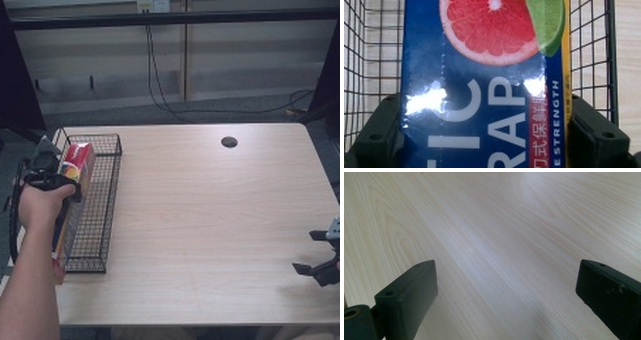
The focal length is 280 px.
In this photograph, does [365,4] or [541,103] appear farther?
[365,4]

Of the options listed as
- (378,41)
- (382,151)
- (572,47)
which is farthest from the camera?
(572,47)

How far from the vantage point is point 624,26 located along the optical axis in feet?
0.829

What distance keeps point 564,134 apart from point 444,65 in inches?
1.31

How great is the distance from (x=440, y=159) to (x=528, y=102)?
0.081 feet

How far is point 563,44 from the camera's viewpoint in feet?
0.242

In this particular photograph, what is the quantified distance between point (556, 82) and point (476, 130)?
0.023 metres

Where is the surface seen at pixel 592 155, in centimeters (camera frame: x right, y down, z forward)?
(2.3, 1.7, 7.0)

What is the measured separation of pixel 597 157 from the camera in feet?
0.225

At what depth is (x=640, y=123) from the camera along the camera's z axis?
0.814ft

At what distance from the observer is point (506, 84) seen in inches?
2.73

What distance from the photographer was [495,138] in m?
0.067

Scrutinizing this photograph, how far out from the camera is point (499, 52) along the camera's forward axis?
2.77 inches

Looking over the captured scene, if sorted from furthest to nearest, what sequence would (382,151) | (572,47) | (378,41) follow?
1. (572,47)
2. (378,41)
3. (382,151)

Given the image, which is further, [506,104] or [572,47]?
[572,47]

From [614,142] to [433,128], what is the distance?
4.2 centimetres

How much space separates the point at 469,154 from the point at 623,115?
211mm

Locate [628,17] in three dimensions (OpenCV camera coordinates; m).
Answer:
(0.111, -0.055, 0.254)

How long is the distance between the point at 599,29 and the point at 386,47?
0.172m

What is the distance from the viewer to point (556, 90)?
0.234 feet

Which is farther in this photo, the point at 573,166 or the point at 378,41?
the point at 378,41

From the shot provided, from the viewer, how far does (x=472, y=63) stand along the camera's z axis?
69 mm

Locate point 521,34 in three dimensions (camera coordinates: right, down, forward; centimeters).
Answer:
(0.7, -1.2, 7.2)
